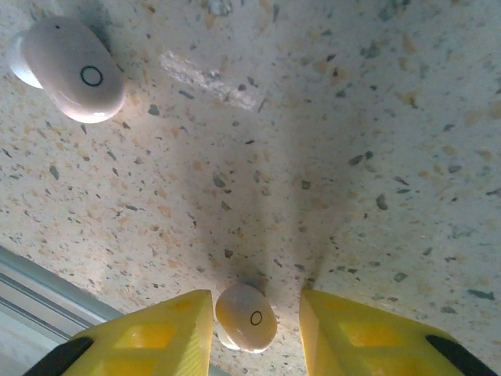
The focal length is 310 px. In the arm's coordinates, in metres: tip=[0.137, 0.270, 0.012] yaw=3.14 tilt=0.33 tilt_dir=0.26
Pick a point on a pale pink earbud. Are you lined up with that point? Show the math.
Pale pink earbud: at (246, 317)
Where the gripper would land: (256, 305)
Error right in the image ≈ 0.000 m
Error up in the image ≈ 0.003 m
Image right, in the arm's axes = (cos(yaw), sin(yaw)) = (cos(3.14), sin(3.14)) = (-1.000, 0.002)
Image up, in the arm's axes = (-sin(yaw), cos(yaw)) = (-0.002, -1.000)
Move = error right × image right + error up × image up = 0.000 × (-1.000, 0.002) + 0.003 × (-0.002, -1.000) = (0.000, -0.003) m
Target = tip + move = (0.137, 0.270) + (0.000, -0.003) = (0.137, 0.267) m
Distance to move = √(0.000² + (-0.003)²) = 0.003 m
Lined up (within 0.02 m)? 0.003 < 0.02, so yes
